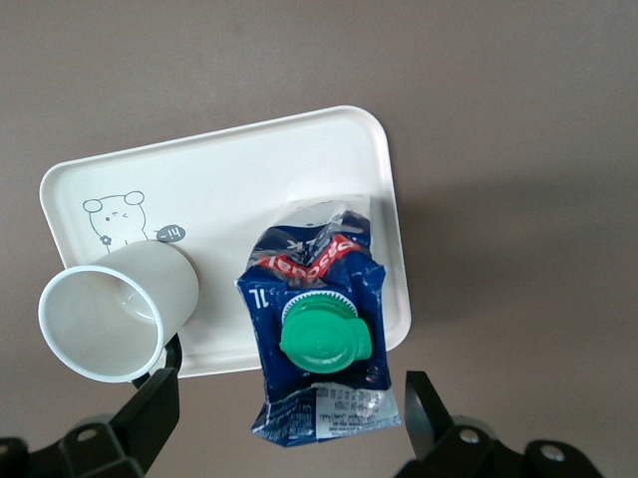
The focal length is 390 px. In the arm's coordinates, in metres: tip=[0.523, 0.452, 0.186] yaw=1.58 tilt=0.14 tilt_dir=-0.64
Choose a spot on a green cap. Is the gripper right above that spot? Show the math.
Green cap: at (324, 336)
Where the gripper would land: (296, 380)
Error right in the image ≈ 0.013 m
Error up in the image ≈ 0.026 m
Image right, in the arm's axes = (cos(yaw), sin(yaw)) = (cos(1.58), sin(1.58)) = (-0.009, 1.000)
Image up, in the arm's axes = (-sin(yaw), cos(yaw)) = (-1.000, -0.009)
Move = error right × image right + error up × image up = 0.013 × (-0.009, 1.000) + 0.026 × (-1.000, -0.009) = (-0.026, 0.013) m
Goal = tip + move = (0.523, 0.452) + (-0.026, 0.013) = (0.497, 0.465) m
Length of the move = √((-0.026)² + 0.013²) = 0.029 m
Lined up (within 0.02 m)? 0.029 ≥ 0.02, so no
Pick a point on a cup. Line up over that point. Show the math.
Cup: at (110, 313)
Where the gripper would land: (296, 380)
Error right in the image ≈ -0.193 m
Error up in the image ≈ -0.046 m, after correcting for the viewing angle (in raw pixels, the point is above the landing spot)
Image right, in the arm's axes = (cos(yaw), sin(yaw)) = (cos(1.58), sin(1.58)) = (-0.009, 1.000)
Image up, in the arm's axes = (-sin(yaw), cos(yaw)) = (-1.000, -0.009)
Move = error right × image right + error up × image up = -0.193 × (-0.009, 1.000) + (-0.046) × (-1.000, -0.009) = (0.048, -0.193) m
Goal = tip + move = (0.523, 0.452) + (0.048, -0.193) = (0.571, 0.259) m
Length of the move = √(0.048² + (-0.193)²) = 0.199 m
Lined up before the move (within 0.02 m)? 0.199 ≥ 0.02, so no
